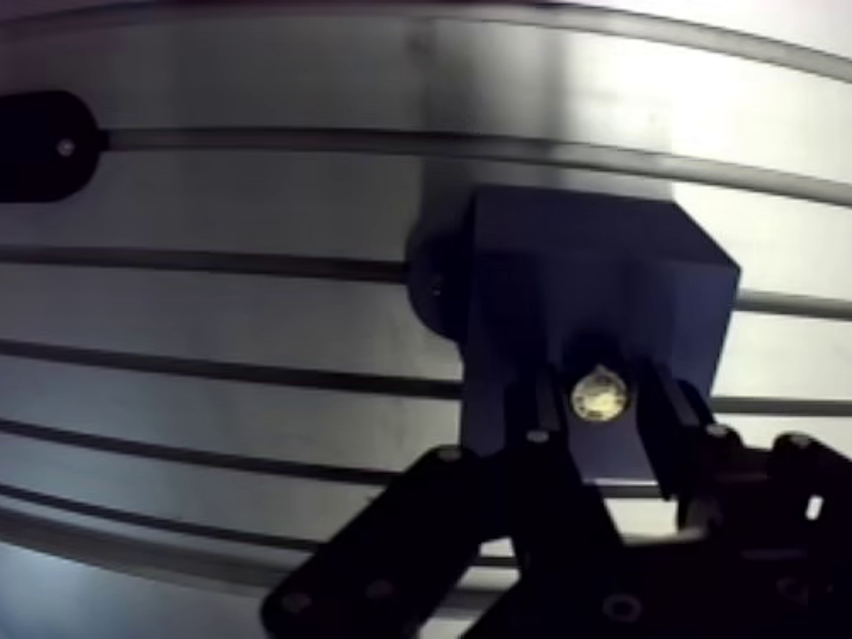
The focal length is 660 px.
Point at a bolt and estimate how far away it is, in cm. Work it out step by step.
Location: (601, 395)
Opposite edges: (578, 418), (620, 376)
Apparent span = √((620 − 578)² + (418 − 376)²) = 59 px
True span ≈ 1.6 cm
Distance from the camera = focal length × true span ÷ apparent span = 660 × 1.6 ÷ 59 = 17.9 cm
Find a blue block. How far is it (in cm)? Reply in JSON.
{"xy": [592, 289], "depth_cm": 17.2}
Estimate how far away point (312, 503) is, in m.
0.30
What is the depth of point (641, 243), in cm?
18.1
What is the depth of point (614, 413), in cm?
17.8
